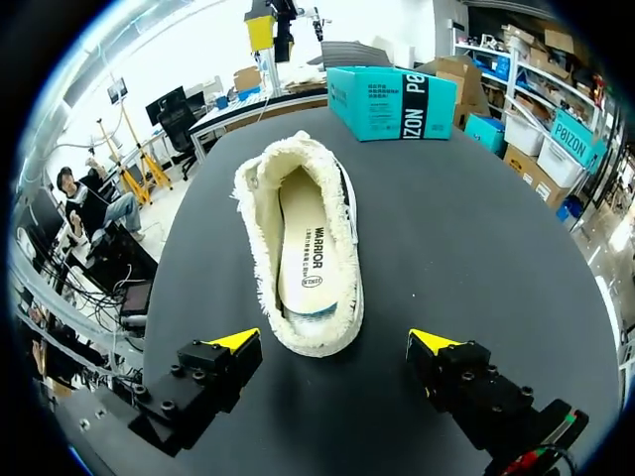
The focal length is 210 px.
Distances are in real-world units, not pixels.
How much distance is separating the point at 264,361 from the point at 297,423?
0.200 feet

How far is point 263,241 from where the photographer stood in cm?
14.1

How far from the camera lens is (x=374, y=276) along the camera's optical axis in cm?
19.5

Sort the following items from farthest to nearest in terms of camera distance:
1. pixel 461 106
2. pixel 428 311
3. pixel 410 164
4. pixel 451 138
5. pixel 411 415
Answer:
pixel 461 106
pixel 451 138
pixel 410 164
pixel 428 311
pixel 411 415

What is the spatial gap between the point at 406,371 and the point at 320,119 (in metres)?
0.585

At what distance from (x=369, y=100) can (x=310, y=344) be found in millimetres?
388

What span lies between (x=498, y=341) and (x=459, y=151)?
390mm

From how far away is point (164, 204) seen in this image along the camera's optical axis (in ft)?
6.111

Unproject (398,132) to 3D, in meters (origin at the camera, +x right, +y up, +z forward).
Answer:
(0.138, 0.245, 0.360)

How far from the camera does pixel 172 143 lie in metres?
1.753

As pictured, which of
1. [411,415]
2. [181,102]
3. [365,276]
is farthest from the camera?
[181,102]

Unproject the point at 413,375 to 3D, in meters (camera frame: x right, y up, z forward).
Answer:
(0.066, -0.098, 0.136)

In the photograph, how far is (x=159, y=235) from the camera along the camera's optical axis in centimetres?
154.0

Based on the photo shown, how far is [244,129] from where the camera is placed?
53.0cm

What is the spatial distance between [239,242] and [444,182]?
0.307 meters

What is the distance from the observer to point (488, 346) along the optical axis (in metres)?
0.137

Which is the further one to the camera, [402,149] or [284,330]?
[402,149]

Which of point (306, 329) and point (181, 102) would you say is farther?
point (181, 102)

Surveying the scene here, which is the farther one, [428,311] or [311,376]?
[428,311]

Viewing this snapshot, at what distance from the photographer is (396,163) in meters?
0.316

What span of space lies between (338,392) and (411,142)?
1.450 ft

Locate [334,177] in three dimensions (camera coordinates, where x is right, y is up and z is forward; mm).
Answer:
(3, 52, 136)

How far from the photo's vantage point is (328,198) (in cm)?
13.9
